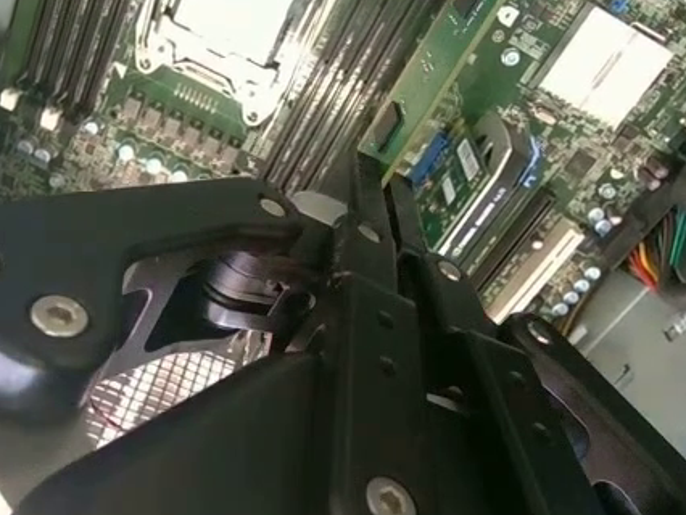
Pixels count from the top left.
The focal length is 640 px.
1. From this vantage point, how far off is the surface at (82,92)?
About 0.30 m from the camera.
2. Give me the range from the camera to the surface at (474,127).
The surface at (474,127) sits about 0.29 m away.
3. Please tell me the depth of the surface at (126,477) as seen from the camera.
It's about 0.06 m away.
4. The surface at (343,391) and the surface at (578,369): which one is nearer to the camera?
Pretty sure it's the surface at (343,391).
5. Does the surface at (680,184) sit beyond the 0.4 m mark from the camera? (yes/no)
No
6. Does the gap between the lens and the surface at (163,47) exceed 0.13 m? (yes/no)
Yes
